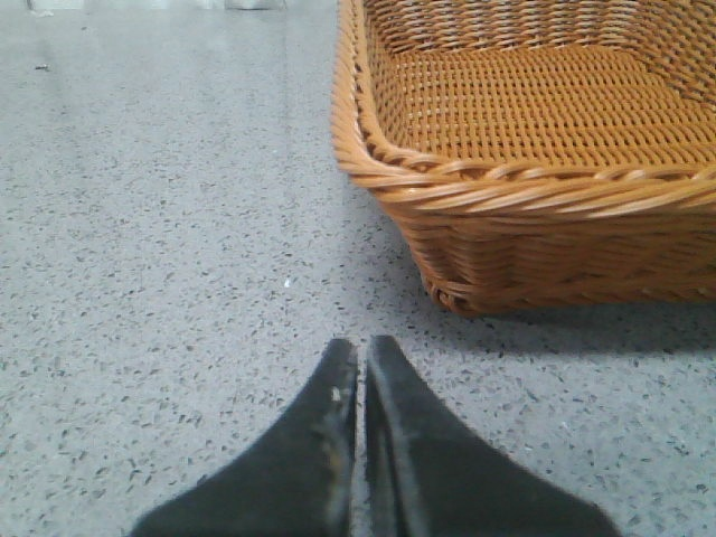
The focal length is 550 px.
Input: Move the end effector until it points at the brown wicker basket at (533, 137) — how far in each direction, sideways and vertical in centimetres?
Output: 9.6 centimetres to the right, then 2.3 centimetres up
